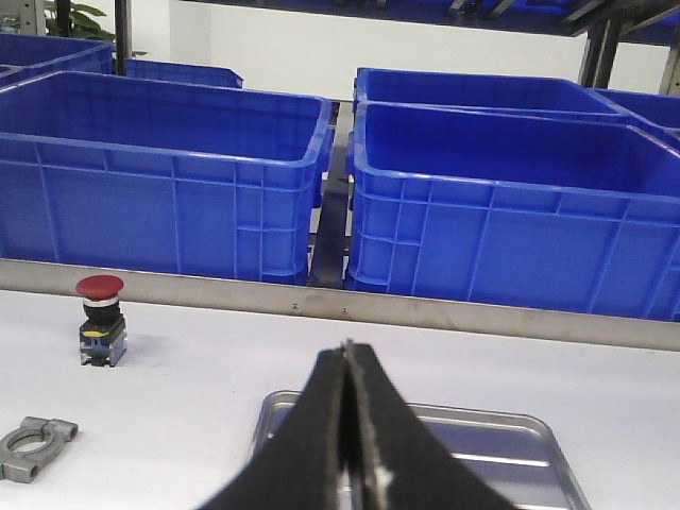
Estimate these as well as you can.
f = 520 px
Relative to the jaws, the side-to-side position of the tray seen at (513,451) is 13.1 cm right.
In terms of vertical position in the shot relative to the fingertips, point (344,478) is further down.
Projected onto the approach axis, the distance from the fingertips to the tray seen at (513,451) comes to 22.7 cm.
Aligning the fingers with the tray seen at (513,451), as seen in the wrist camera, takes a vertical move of 22.1 cm down.
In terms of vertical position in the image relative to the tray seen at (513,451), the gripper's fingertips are further up.
